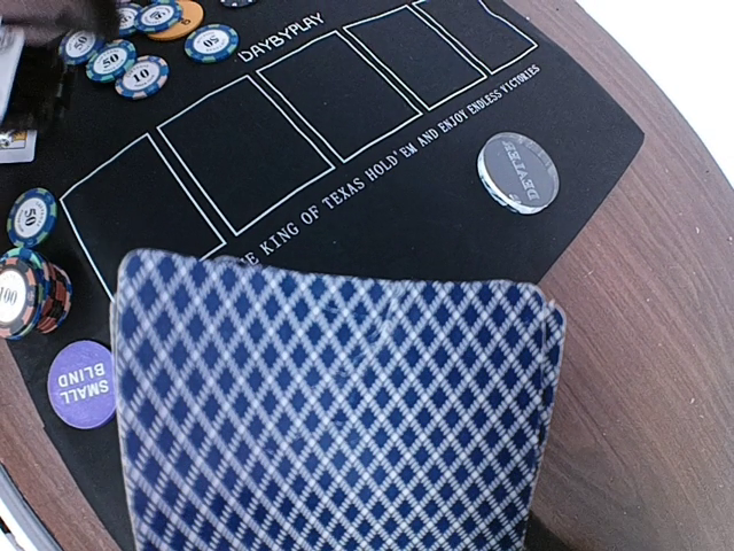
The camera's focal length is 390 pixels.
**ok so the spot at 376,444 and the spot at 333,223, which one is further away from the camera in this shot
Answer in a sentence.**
My answer is the spot at 333,223.

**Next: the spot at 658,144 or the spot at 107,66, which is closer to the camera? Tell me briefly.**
The spot at 107,66.

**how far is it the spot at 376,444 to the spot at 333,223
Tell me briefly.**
Roughly 17.3 centimetres in a straight line.

